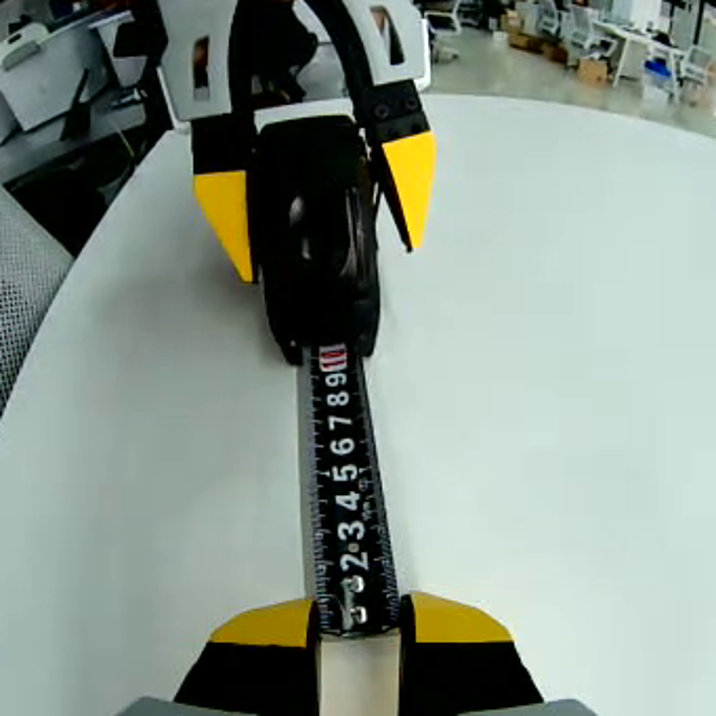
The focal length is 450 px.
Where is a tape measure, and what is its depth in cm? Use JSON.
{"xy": [349, 532], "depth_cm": 12.8}
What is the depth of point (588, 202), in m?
0.254
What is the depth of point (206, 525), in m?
0.142
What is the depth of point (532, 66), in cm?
303.0
